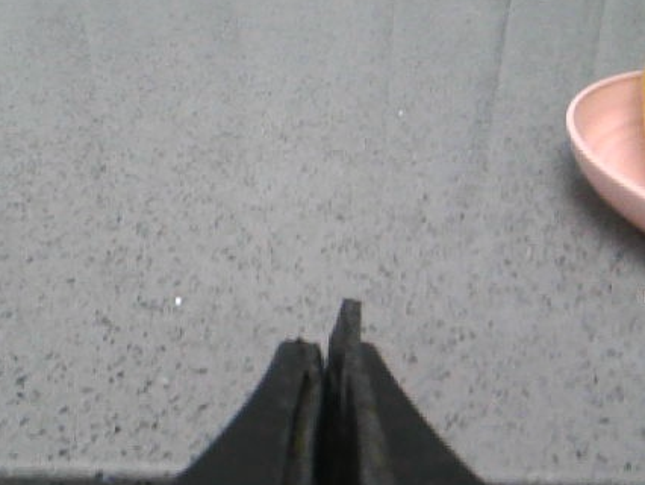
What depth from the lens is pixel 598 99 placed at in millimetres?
346

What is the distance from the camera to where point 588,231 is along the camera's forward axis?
0.29 m

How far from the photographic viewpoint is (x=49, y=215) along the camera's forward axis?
0.965 feet

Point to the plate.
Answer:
[621,168]

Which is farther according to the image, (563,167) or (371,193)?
(563,167)

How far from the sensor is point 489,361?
0.732ft

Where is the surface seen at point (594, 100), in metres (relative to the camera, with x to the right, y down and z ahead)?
(0.127, -0.066, 0.344)

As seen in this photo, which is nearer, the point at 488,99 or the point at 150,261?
the point at 150,261

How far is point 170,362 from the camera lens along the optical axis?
0.723 ft

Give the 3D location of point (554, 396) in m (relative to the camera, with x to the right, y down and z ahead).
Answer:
(0.066, 0.043, 0.211)

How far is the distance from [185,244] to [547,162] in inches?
6.89

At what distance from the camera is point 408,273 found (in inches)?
10.35

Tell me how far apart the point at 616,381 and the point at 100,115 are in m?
0.28

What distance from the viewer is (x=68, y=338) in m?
0.23

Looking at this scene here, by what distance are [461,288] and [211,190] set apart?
0.12m

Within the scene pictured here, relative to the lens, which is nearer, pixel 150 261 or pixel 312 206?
pixel 150 261

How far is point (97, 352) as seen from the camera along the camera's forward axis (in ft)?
0.73

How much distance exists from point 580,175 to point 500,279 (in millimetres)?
102
